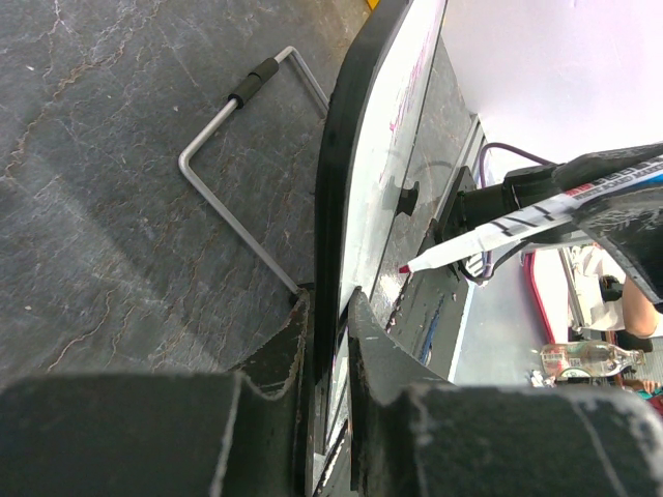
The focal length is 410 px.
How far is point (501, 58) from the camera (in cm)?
67.1
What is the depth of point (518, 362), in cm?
67.1
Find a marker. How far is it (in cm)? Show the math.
Location: (551, 212)
Edges: (527, 206), (537, 232)
Size in the image = sqrt((537 - 527)^2 + (232 - 206)^2) = 28 px
True size: about 1.0 cm
Depth = focal length * true size / size in the image = 410 * 1.0 / 28 = 14.6 cm
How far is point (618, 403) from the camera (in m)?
0.033
